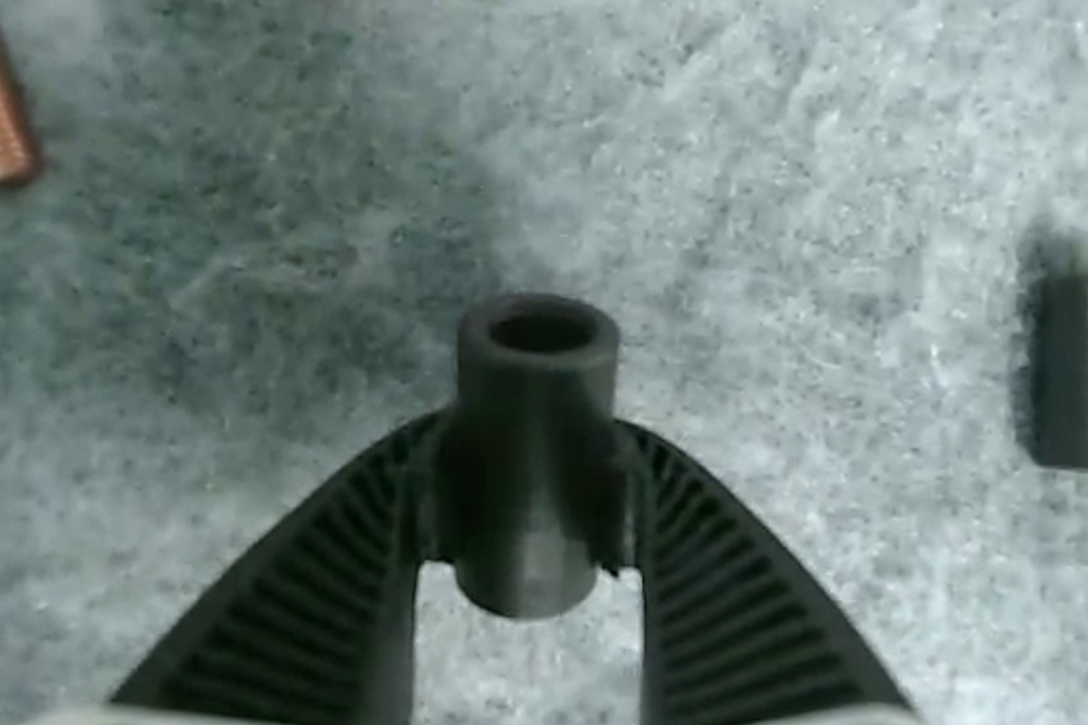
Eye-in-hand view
To pick up the upright black sleeve at <535, 442>, how wide is it across? I need it in centimeters. No need to be exact. 2
Tell me how long the upright black sleeve at <535, 442> is, end to end. I need it in centimeters. No need to be exact. 4
